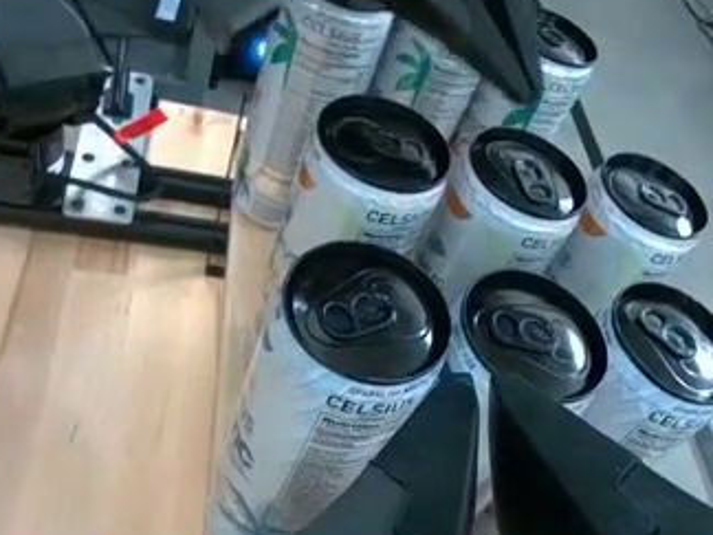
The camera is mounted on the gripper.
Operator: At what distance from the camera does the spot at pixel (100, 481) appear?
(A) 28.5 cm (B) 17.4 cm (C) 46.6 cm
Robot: C
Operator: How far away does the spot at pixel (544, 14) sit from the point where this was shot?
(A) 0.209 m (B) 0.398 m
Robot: B
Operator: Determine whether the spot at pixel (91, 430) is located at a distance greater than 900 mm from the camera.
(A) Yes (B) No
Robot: B
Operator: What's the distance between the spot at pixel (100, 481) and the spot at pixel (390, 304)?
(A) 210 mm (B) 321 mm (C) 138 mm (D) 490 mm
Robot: B
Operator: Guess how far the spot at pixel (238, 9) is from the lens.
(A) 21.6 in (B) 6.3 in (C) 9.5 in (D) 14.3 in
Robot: C
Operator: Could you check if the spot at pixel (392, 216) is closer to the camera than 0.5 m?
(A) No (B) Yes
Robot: B
